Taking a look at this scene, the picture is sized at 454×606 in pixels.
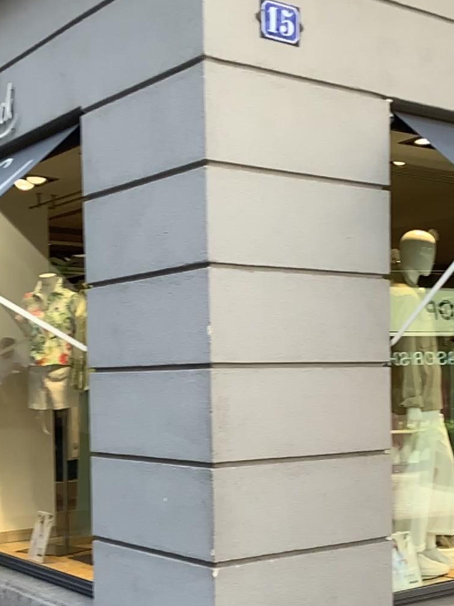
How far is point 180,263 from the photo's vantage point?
402 cm

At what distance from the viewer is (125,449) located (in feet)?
14.4

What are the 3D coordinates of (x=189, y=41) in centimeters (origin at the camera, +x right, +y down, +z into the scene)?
(-15, -104, 403)

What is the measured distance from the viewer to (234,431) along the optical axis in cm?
394

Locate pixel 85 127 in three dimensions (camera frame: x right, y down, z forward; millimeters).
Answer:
(-670, -826, 4778)

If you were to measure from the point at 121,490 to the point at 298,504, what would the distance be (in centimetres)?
87

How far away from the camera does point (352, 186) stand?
172 inches

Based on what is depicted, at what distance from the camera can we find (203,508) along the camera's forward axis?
389 cm

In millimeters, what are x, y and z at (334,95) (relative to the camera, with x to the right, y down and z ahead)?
(476, -906, 4351)

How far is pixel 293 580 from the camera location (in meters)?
4.05

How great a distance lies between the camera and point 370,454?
4.33 m

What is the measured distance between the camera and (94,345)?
184 inches

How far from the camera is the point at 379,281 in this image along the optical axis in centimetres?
442

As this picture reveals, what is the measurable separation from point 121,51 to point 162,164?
2.14 feet
